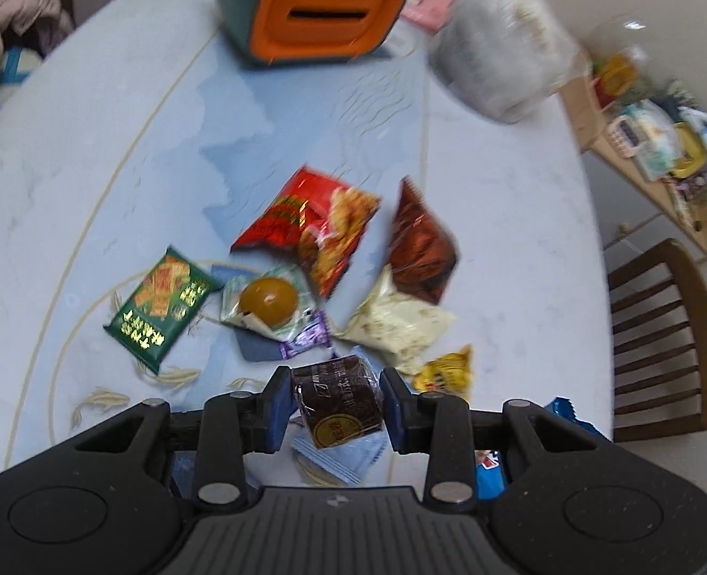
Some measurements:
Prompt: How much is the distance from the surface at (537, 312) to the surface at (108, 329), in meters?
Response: 0.420

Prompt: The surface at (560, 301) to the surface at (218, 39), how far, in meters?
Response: 0.529

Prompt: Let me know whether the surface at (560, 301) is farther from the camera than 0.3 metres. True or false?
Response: True

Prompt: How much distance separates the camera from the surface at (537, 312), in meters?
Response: 0.416

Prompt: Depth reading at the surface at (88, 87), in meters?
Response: 0.313

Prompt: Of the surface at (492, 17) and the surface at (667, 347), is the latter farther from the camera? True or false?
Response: True

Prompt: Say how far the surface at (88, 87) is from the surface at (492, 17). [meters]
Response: 0.489

